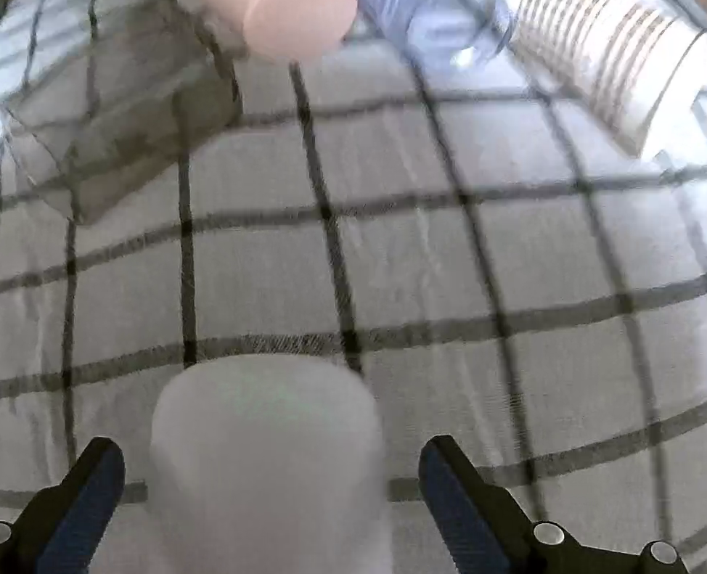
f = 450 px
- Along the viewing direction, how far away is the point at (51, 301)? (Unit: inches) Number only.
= 6.6
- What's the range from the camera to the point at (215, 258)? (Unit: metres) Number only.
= 0.170
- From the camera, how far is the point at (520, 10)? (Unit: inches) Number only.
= 6.7
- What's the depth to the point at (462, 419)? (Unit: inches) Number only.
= 5.7
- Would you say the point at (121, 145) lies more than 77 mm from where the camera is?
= yep
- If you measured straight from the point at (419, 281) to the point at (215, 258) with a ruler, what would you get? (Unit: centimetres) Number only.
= 7.9
